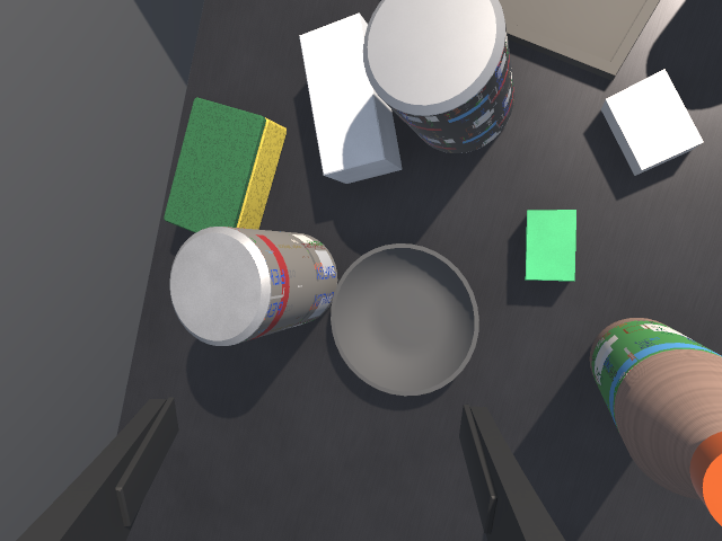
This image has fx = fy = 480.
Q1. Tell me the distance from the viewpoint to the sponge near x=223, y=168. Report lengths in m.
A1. 0.373 meters.

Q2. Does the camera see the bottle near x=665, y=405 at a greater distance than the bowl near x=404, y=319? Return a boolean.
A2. False

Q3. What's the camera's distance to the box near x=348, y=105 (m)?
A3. 0.330 meters.

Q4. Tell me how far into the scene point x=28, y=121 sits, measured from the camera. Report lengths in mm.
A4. 575 millimeters.

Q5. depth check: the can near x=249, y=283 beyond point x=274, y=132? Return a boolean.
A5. False

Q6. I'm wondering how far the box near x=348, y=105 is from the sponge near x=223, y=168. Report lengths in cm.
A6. 11.1 centimeters.

